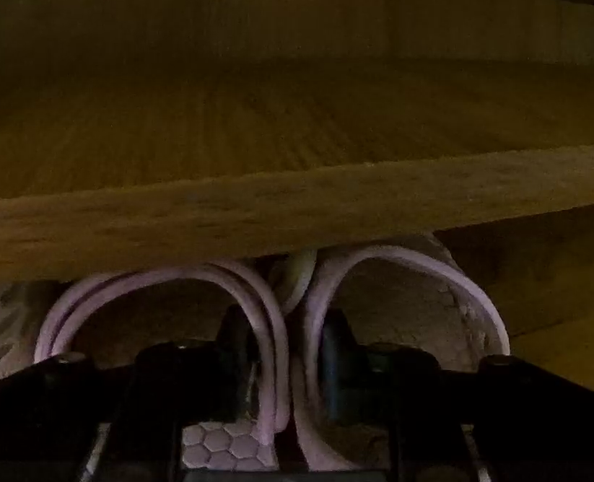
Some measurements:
Of the point at (239, 388) and the point at (585, 60), the more distant from the viewpoint is the point at (585, 60).
The point at (23, 203) lies at roughly 7 cm from the camera.
The camera sees the point at (225, 7) at a depth of 26 cm.
